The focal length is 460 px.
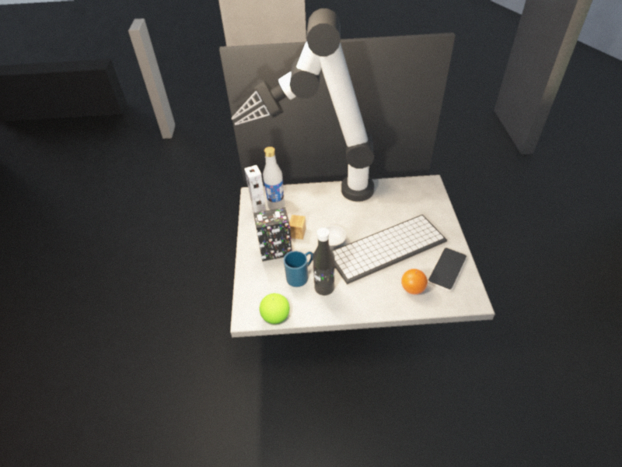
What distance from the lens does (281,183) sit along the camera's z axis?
58.30 inches

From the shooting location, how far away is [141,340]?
201.3 centimetres

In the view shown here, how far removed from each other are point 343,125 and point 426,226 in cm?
41.2

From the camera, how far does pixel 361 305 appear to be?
1.274 metres

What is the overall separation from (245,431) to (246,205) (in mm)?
858

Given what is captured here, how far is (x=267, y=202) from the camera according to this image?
158.1 centimetres

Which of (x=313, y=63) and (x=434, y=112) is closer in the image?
(x=313, y=63)

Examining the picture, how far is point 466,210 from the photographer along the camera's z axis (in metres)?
2.502

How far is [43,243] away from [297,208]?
5.420 feet

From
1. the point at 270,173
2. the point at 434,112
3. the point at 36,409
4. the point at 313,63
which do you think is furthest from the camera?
the point at 36,409

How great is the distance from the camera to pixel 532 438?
1.671 m

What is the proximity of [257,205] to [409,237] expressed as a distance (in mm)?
494

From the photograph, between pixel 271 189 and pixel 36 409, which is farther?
pixel 36 409

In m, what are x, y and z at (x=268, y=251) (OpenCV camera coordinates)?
(-0.127, 0.052, 1.368)

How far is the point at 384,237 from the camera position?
1.425 metres

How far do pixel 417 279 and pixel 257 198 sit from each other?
22.11 inches

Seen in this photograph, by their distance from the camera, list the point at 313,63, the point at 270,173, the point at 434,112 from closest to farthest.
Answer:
the point at 313,63 < the point at 270,173 < the point at 434,112

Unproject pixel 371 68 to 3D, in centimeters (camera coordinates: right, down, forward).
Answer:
(19.7, -54.1, 149.3)

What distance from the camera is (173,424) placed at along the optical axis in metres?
1.753

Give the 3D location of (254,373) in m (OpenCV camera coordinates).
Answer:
(-0.233, 0.580, 1.885)

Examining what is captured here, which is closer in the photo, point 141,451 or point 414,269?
point 414,269

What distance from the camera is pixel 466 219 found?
8.062ft

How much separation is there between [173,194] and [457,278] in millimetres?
1868
